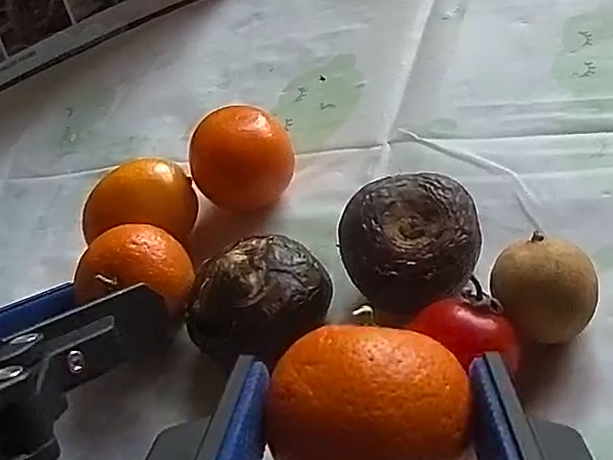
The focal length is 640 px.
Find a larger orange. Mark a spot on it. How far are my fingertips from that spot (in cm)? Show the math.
Where the fingertips would meet: at (374, 384), depth ≈ 12.9 cm
Larger orange: at (365, 406), depth ≈ 10.2 cm
Ahead = object depth − fingertip depth = 10.2 − 12.9 = -2.7 cm
Right of the fingertips ≈ -0.2 cm
Down from the fingertips ≈ -0.4 cm
Straight-line distance = √(ahead² + right² + down²) = √((-2.7)² + (-0.2)² + (-0.4)²) = 2.7 cm
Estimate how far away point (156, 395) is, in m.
0.178
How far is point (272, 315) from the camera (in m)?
0.166
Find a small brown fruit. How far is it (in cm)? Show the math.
Location: (544, 279)
Edge pixels: (518, 242), (579, 333)
Span in the image = √((579 − 518)² + (333 − 242)²) = 110 px
Actual span ≈ 2.6 cm
Distance = focal length × actual span ÷ span in the image = 640 × 2.6 ÷ 110 = 15.1 cm
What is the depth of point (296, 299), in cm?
17.0
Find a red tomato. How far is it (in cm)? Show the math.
Location: (469, 322)
Edge pixels: (435, 301), (519, 360)
Span in the image = √((519 − 435)² + (360 − 301)²) = 103 px
Actual span ≈ 2.4 cm
Distance = focal length × actual span ÷ span in the image = 640 × 2.4 ÷ 103 = 14.9 cm
